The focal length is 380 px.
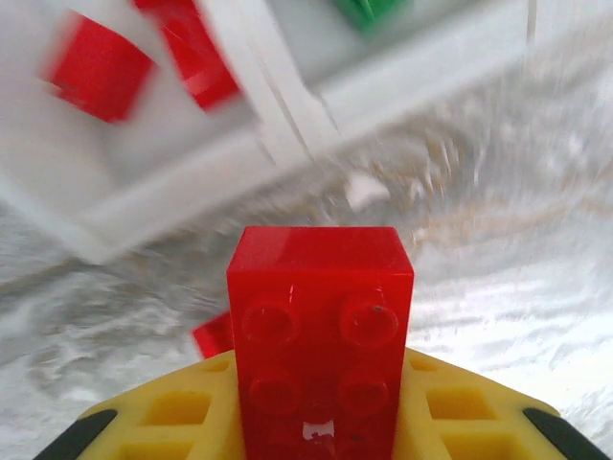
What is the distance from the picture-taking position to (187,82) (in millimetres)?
195

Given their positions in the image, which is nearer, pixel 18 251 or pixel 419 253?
pixel 419 253

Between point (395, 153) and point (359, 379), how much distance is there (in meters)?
0.147

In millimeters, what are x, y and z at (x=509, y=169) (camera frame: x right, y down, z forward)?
(99, -31, 187)

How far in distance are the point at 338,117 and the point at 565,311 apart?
144 mm

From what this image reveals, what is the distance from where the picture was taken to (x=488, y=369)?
18.5cm

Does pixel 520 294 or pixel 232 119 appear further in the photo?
pixel 232 119

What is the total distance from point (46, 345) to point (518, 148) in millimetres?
287

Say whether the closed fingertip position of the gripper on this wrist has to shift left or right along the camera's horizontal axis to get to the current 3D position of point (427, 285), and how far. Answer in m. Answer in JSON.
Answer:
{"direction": "right", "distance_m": 0.058}

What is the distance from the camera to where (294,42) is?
0.203 metres

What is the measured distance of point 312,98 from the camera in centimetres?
15.2

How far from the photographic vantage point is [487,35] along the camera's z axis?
0.496 ft

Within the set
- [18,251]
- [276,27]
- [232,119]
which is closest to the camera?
[276,27]

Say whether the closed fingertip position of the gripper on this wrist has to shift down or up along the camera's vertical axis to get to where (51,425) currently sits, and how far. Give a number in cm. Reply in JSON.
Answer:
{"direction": "down", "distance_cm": 8.0}

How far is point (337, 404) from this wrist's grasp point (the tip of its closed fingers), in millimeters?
24

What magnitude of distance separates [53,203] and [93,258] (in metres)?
0.032

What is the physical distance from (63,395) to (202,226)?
0.131m

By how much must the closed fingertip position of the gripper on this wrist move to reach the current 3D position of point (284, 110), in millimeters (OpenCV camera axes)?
(-12, -84, 59)

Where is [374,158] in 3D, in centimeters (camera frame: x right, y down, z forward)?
(3.4, -3.8, 19.7)

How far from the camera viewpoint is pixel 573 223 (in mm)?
182

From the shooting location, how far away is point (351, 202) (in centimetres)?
19.8

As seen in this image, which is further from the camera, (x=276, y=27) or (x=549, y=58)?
(x=549, y=58)

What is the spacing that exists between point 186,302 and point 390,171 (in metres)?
0.133

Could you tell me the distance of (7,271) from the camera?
0.228 m

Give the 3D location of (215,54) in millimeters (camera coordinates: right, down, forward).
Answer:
(-49, -91, 192)

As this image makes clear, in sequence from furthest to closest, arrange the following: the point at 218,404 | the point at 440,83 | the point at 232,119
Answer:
the point at 232,119 > the point at 440,83 > the point at 218,404

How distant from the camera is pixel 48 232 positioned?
0.168 meters
